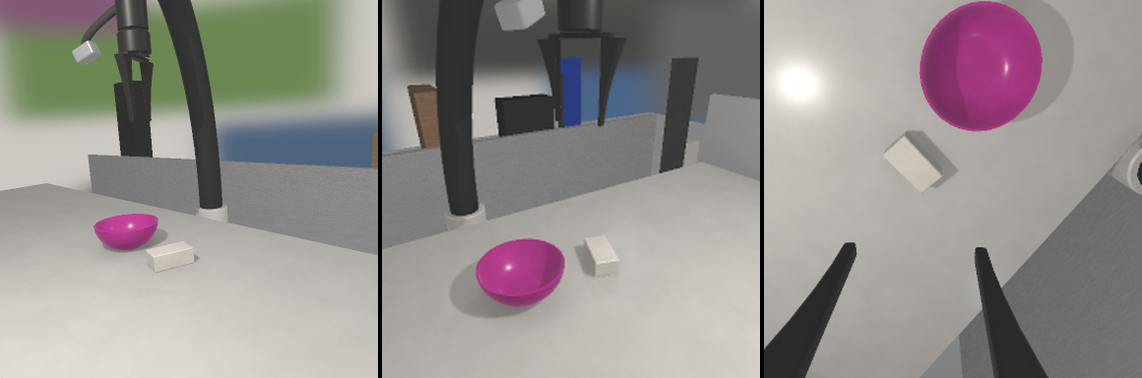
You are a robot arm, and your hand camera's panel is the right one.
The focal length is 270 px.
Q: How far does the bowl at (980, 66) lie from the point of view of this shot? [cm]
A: 34.2 centimetres
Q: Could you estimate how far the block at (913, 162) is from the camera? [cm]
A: 36.7 centimetres
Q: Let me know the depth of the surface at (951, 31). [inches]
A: 12.1 inches
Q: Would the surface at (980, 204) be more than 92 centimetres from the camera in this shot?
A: nope
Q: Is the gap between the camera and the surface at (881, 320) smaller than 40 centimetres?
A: nope
